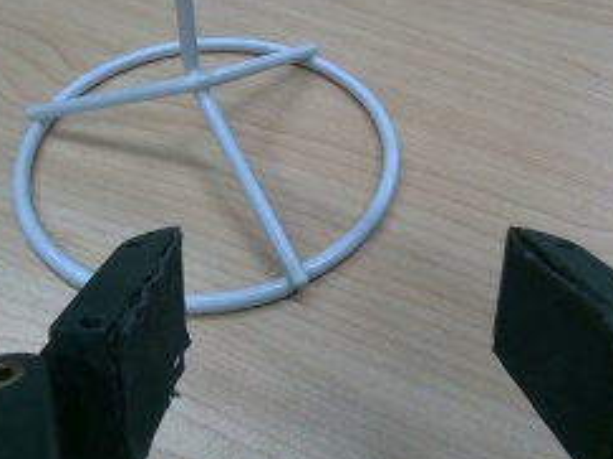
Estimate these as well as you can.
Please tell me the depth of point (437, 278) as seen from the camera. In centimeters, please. 16.9
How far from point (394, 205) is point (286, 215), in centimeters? 3.7
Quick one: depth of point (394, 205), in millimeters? 187
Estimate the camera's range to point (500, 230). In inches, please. 7.1
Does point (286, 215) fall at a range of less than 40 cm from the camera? yes
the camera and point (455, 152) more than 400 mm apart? no
